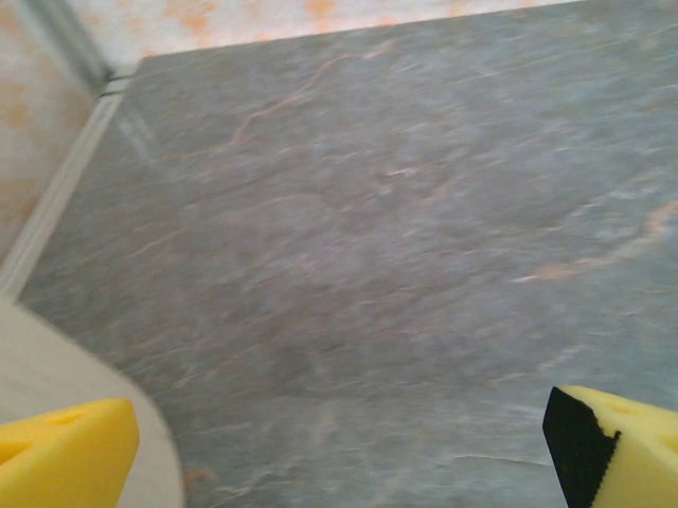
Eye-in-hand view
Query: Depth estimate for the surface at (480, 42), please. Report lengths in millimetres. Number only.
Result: 396
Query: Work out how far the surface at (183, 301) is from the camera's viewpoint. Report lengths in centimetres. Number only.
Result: 28.7
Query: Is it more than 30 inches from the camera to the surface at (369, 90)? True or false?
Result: False
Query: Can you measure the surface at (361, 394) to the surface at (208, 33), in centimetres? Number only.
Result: 44.0
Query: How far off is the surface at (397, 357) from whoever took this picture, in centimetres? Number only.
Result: 24.2
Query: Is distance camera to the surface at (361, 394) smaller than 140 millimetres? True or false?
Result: False
